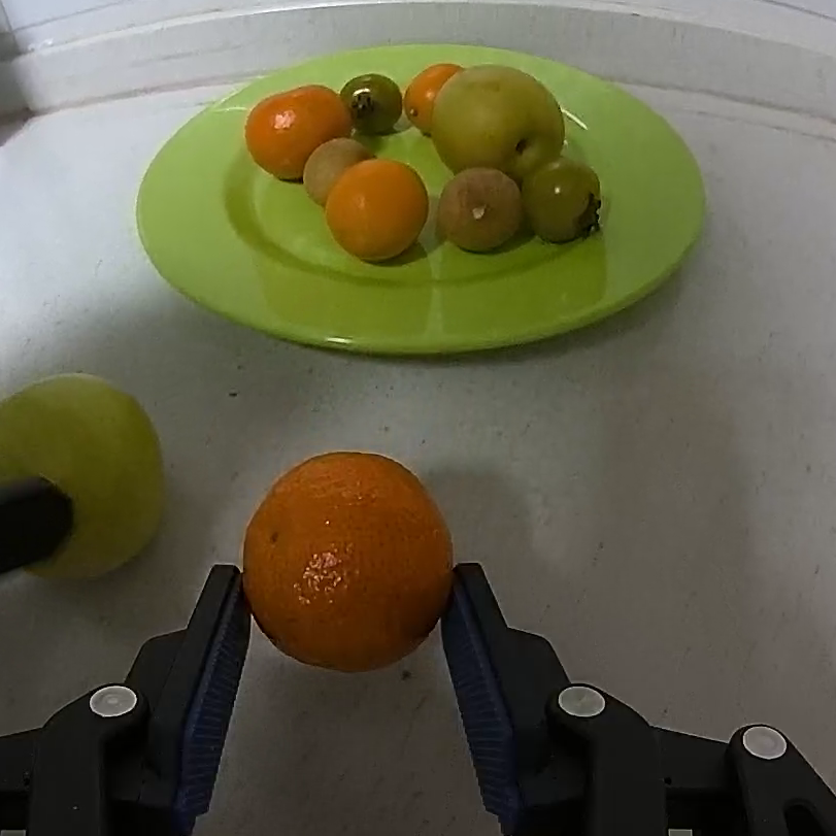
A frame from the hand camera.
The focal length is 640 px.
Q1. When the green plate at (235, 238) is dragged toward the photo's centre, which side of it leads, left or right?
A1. right

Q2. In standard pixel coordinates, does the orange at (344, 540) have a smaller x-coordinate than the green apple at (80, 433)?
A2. no

